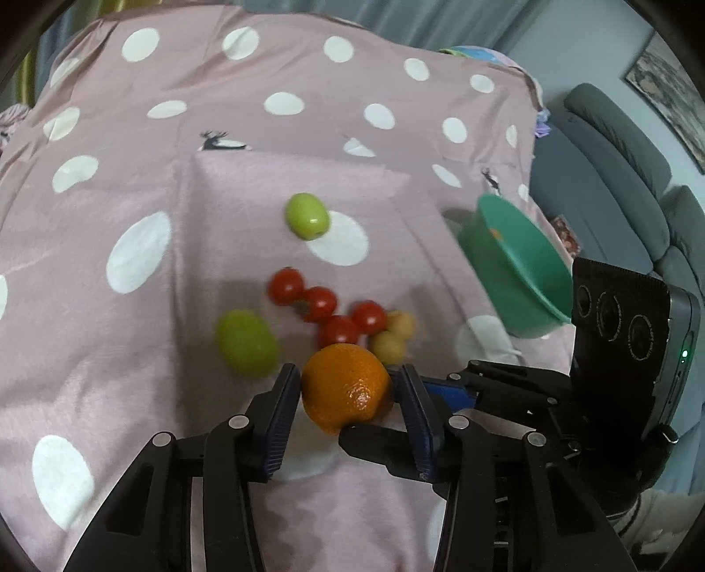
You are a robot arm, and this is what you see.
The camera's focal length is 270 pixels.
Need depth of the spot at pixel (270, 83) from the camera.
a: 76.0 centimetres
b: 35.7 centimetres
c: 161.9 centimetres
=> b: 35.7 centimetres
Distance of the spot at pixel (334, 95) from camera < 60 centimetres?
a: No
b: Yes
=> b: Yes
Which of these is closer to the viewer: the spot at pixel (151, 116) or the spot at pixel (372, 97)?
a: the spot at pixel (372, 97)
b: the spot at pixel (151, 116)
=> b: the spot at pixel (151, 116)
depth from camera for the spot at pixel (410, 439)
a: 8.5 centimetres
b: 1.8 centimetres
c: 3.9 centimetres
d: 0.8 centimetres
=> a: 8.5 centimetres
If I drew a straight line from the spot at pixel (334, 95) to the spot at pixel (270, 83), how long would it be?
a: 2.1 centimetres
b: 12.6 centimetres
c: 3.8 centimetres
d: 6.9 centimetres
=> b: 12.6 centimetres
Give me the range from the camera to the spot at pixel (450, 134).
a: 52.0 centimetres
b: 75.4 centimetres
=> a: 52.0 centimetres
